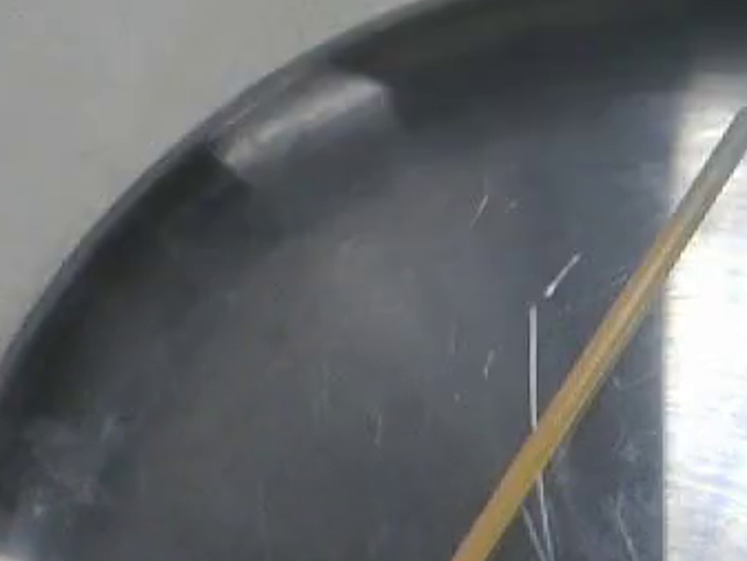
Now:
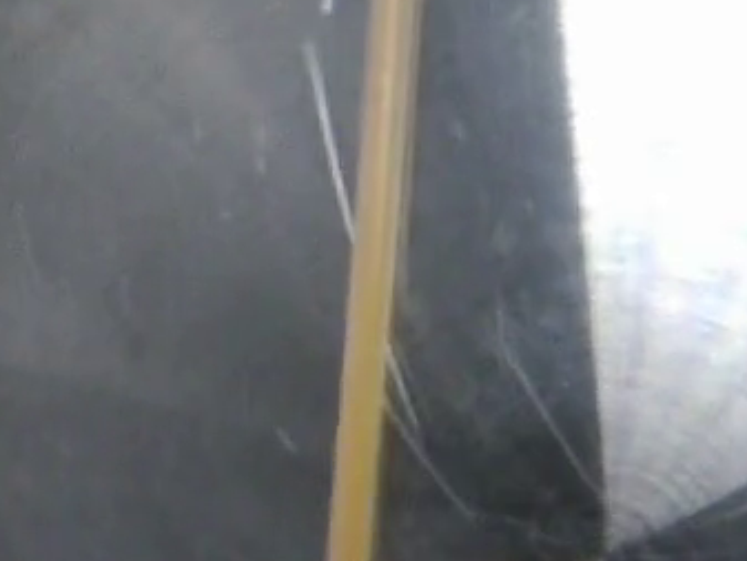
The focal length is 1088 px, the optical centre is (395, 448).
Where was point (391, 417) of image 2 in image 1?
[534, 546]
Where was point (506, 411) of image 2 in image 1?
[611, 558]
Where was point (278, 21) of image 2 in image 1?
[517, 293]
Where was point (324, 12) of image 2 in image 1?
[546, 296]
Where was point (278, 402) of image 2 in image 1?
[465, 519]
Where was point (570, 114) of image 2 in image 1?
[687, 385]
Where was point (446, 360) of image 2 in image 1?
[578, 517]
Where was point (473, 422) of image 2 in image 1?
out of view
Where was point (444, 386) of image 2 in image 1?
[573, 534]
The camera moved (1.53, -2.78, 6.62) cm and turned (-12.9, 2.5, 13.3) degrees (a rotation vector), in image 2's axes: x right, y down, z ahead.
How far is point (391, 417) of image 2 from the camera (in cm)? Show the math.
Match in image 1: (534, 546)
Lens distortion: small
Without the rotation = (534, 546) rotated by (12.9, -2.5, -13.3) degrees = (478, 273)
Disparity in y = 273 − 417 = -144 px
Pixels from centre = 273 − 448 = -175 px
Depth = (focal length × move down − pixels from centre × move ahead) / disparity = (1088 × (-2.78) − (-175) × 6.62) / (-144) = (-3024.64 − (-1158.5)) / (-144) = -1866.14 / (-144) = 13.0 cm
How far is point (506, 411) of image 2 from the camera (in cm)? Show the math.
Match in image 1: (611, 558)
Lens distortion: small
Without the rotation = (611, 558) rotated by (12.9, -2.5, -13.3) degrees = (555, 267)
Disparity in y = 267 − 411 = -144 px
Pixels from centre = 267 − 448 = -181 px
Depth = (focal length × move down − pixels from centre × move ahead) / disparity = (1088 × (-2.78) − (-181) × 6.62) / (-144) = (-3024.64 − (-1198.22)) / (-144) = -1826.42 / (-144) = 12.7 cm
